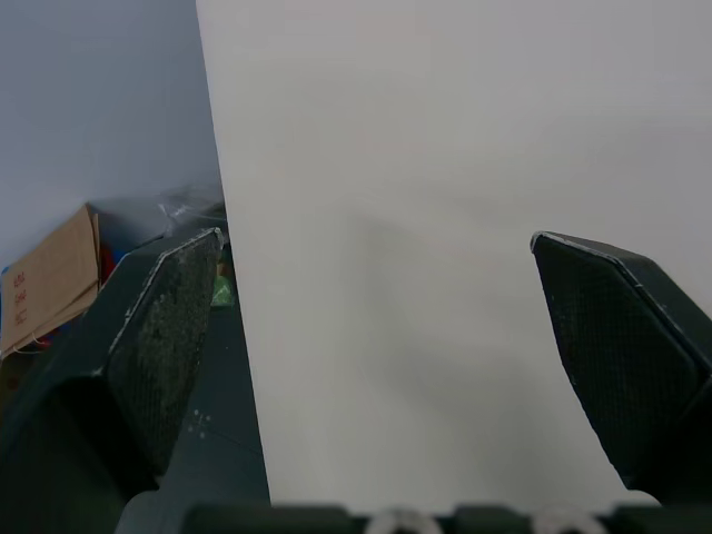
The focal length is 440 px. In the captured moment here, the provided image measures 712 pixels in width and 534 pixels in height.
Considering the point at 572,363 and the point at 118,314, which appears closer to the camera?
the point at 118,314

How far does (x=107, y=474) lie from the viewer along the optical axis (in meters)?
0.061

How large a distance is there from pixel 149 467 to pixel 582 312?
7.7cm

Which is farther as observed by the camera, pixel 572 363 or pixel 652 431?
pixel 572 363

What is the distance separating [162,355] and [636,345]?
2.84 inches

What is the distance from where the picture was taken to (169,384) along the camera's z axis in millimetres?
69

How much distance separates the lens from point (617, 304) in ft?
0.226

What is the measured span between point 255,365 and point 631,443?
0.151 metres

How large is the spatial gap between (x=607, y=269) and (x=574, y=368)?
22 millimetres

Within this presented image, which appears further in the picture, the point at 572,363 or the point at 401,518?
the point at 572,363

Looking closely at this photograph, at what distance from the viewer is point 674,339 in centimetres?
5.9

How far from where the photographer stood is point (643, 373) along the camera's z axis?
64mm

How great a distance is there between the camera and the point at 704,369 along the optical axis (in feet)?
0.181

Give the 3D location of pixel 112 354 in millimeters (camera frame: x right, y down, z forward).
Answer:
(-31, 11, 56)

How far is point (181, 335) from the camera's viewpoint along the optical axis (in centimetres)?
7.4

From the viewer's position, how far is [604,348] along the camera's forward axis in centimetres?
7.3

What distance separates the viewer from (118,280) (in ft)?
0.216

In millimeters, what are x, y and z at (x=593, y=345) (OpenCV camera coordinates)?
(42, 14, 76)

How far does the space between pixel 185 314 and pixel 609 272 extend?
0.072 metres

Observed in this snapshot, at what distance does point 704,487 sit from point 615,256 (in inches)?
1.38

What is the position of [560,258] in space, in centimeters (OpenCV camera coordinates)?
(4.2, -0.1, 8.9)
